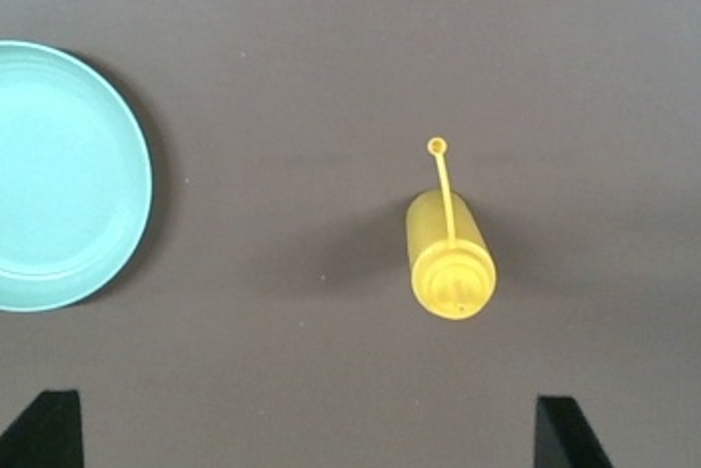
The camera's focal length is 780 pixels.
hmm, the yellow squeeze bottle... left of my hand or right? Right
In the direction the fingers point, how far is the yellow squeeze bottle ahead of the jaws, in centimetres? About 26.1 centimetres
